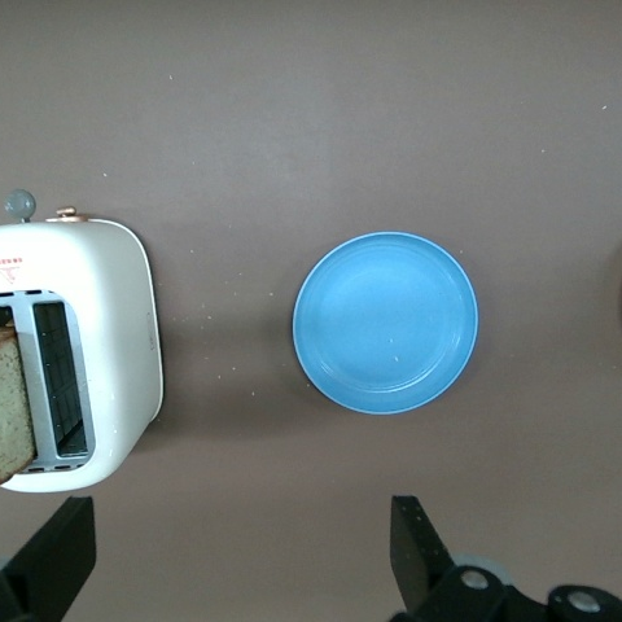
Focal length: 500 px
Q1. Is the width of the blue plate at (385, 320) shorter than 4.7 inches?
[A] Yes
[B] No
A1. B

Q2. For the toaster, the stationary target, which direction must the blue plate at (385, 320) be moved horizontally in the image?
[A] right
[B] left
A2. B

